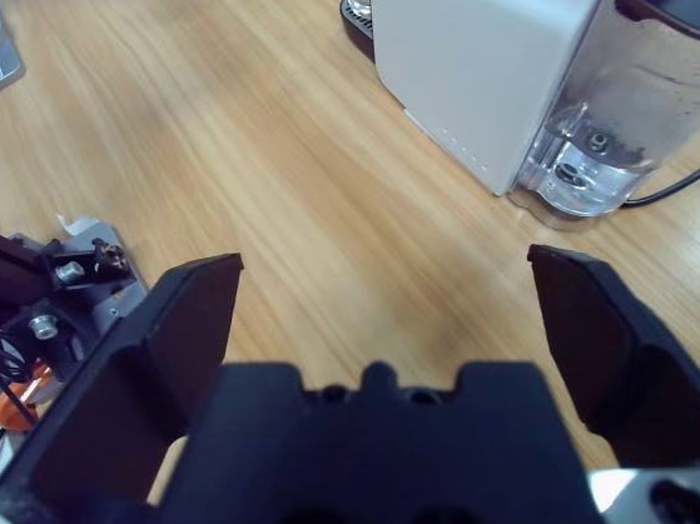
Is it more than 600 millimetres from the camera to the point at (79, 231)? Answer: nope
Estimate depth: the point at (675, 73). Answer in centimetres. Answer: The camera is 15.1 centimetres from the point at (675, 73).
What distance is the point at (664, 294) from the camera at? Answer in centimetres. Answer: I'd estimate 25.4 centimetres.
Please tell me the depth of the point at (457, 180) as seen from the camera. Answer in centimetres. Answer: 31.3 centimetres.
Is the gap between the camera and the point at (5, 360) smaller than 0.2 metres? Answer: nope
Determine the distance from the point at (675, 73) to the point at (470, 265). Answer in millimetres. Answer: Roughly 163 millimetres.
